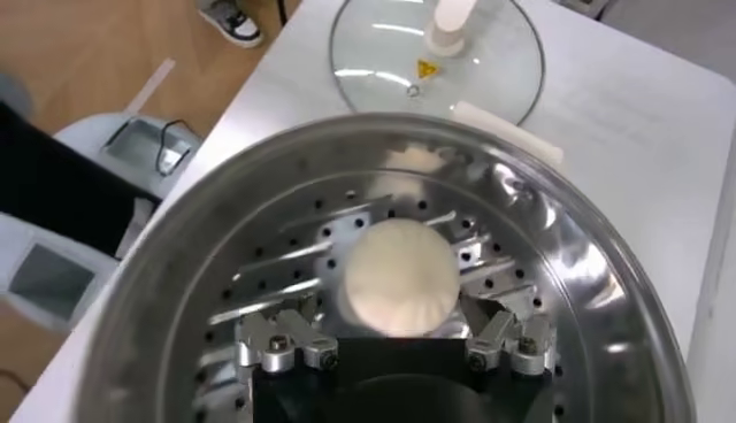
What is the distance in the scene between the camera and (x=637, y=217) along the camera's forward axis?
1.485 ft

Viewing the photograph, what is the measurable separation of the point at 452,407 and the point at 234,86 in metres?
1.393

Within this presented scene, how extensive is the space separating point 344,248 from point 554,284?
0.492ft

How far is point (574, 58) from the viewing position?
1.650ft

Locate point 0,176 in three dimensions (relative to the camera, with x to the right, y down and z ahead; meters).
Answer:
(-0.629, -0.062, 0.633)

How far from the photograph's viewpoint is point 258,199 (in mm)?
259

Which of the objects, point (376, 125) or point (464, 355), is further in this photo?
point (376, 125)

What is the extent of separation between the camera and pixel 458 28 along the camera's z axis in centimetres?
43.1

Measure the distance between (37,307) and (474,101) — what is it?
1037 mm

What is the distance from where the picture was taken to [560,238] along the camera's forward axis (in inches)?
9.42

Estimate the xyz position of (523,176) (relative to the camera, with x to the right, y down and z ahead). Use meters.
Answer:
(0.092, -0.022, 0.227)

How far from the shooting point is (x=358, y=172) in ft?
0.924

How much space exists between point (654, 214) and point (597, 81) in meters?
0.187

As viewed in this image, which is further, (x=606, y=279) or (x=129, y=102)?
(x=129, y=102)

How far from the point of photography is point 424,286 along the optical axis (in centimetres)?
22.6

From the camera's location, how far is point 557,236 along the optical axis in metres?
0.242

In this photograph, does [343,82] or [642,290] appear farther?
[343,82]

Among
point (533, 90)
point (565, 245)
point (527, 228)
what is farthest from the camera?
point (533, 90)

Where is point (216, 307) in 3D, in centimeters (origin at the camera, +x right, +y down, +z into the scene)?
(-10.6, 6.4, 25.5)

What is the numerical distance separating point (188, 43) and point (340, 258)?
142.9 cm

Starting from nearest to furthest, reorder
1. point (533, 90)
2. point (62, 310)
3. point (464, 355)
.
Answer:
point (464, 355)
point (533, 90)
point (62, 310)

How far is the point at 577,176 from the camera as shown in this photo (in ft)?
1.512

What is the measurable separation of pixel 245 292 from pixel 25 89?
71.5 centimetres
